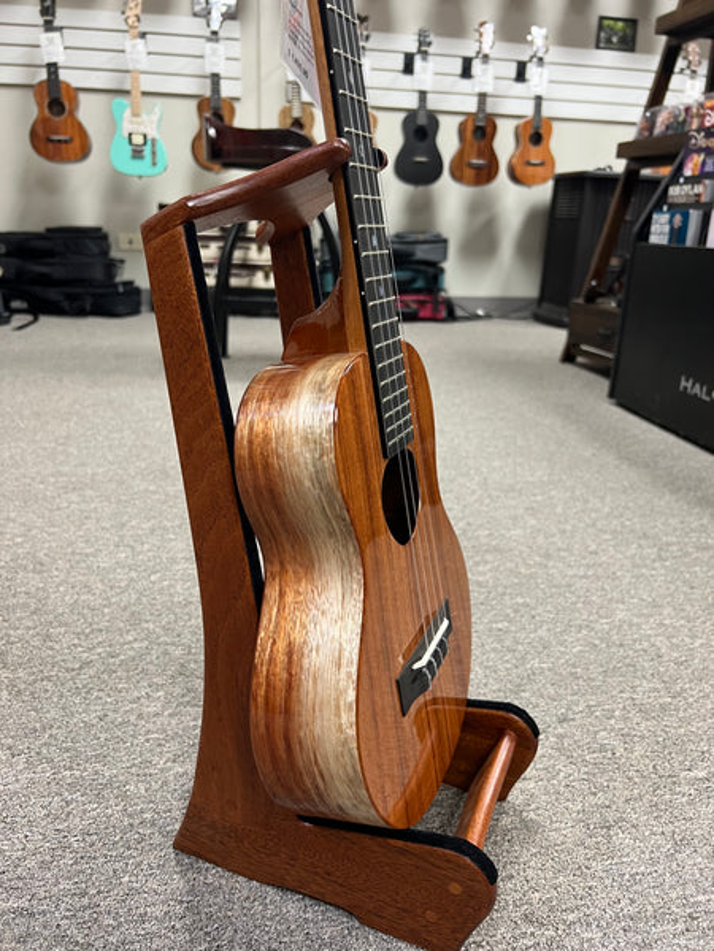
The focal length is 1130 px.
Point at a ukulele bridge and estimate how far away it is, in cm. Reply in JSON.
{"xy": [426, 658], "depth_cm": 77.6}
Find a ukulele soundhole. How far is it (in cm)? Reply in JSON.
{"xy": [400, 496], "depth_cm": 77.9}
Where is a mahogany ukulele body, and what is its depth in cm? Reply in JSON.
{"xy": [349, 595], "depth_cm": 70.3}
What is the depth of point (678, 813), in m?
0.86
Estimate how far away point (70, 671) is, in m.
1.02
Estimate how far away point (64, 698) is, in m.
0.98
